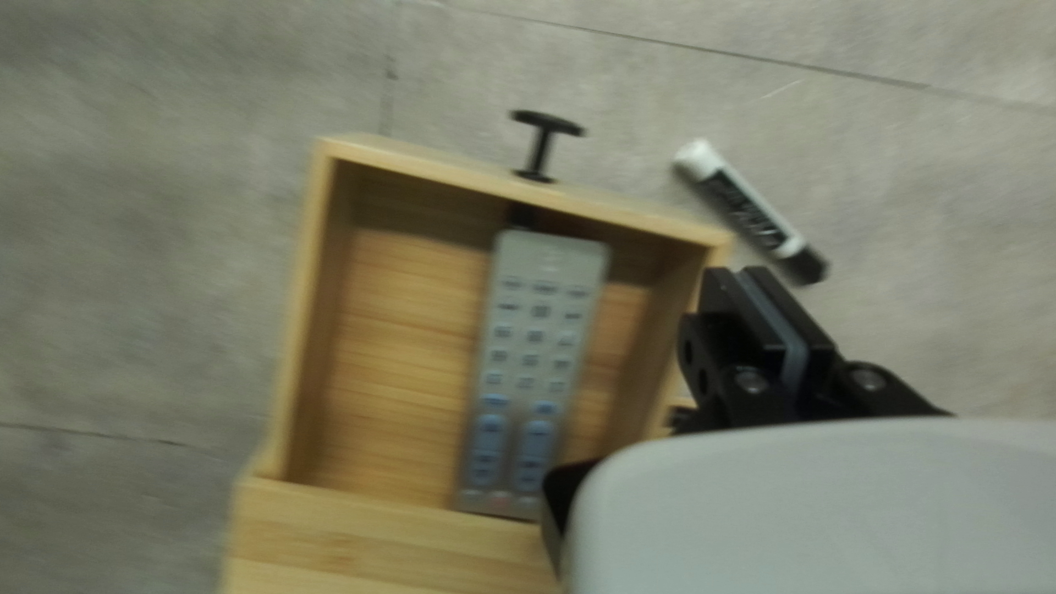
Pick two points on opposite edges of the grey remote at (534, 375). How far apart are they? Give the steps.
Physical span ≈ 4.6 cm
Endpoints: (477, 367), (575, 382)
Apparent span = √((575 − 477)² + (382 − 367)²) = 99 px
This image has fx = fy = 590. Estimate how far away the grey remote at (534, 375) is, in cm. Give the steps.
Depth = focal length × physical span / apparent span = 590 × 4.6 / 99 = 27.4 cm
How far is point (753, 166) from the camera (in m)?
0.357
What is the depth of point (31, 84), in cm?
33.6
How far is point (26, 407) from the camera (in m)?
0.405
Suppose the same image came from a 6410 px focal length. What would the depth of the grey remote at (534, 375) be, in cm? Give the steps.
Depth = focal length × physical span / apparent span = 6410 × 4.6 / 99 = 297.8 cm
